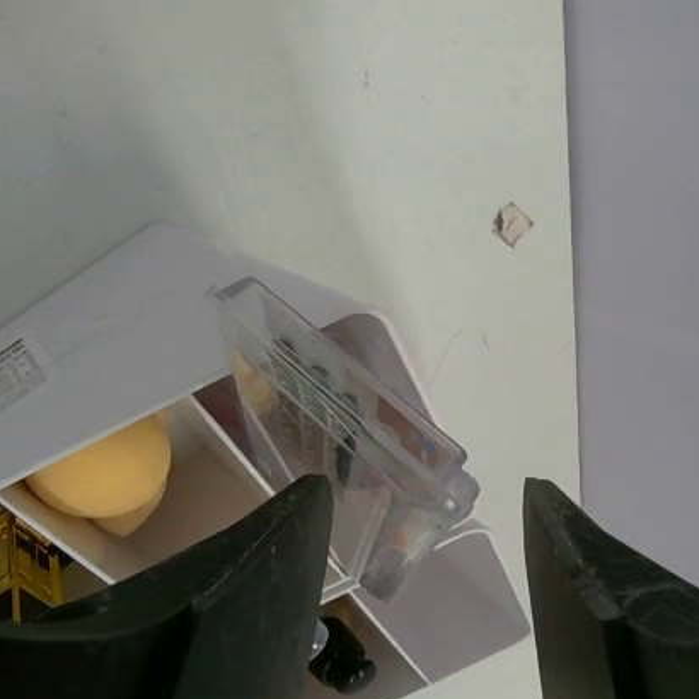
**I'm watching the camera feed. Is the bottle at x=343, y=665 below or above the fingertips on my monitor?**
below

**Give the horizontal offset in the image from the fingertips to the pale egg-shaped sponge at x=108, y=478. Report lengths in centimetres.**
9.6 cm to the left

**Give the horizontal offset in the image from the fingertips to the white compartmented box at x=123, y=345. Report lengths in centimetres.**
8.9 cm to the left

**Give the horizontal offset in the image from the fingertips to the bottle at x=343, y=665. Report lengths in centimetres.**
3.9 cm to the left

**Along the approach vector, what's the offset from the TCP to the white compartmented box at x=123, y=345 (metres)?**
around 0.055 m

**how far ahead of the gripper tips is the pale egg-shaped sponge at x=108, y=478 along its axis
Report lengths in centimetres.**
around 2.8 cm

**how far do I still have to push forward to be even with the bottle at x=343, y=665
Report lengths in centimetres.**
around 1.3 cm

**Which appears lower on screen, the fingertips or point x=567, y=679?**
point x=567, y=679

